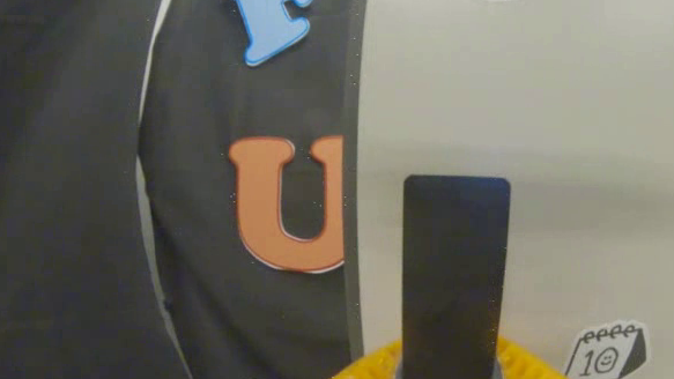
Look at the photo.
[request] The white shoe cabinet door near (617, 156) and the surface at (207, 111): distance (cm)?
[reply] 84 centimetres.
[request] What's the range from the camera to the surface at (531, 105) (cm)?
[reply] 13 centimetres.
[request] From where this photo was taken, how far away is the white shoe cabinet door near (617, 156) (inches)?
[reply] 5 inches.
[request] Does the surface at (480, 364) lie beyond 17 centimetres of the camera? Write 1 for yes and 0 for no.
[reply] 0
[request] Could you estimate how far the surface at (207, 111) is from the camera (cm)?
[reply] 82 centimetres.
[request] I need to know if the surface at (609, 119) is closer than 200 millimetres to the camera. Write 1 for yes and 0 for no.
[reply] 1
